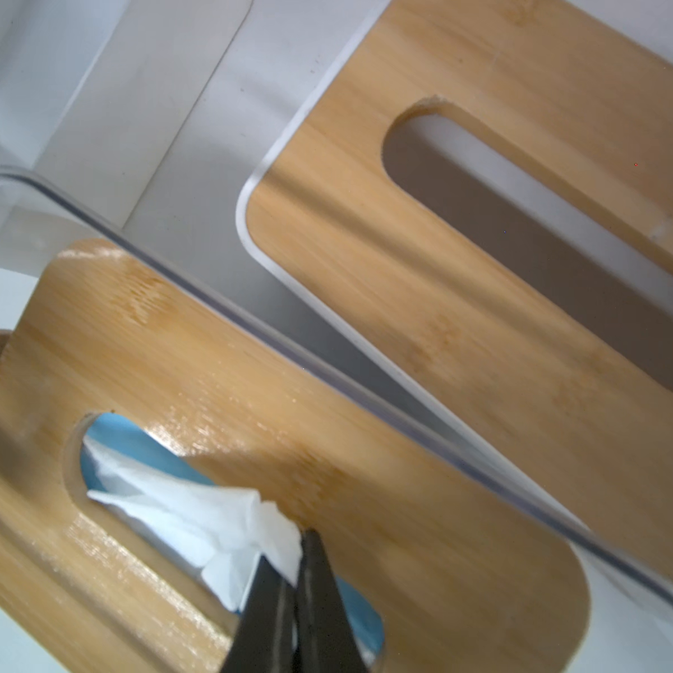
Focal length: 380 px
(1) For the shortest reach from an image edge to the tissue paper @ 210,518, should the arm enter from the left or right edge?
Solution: left
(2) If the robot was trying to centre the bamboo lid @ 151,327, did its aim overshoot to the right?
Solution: yes
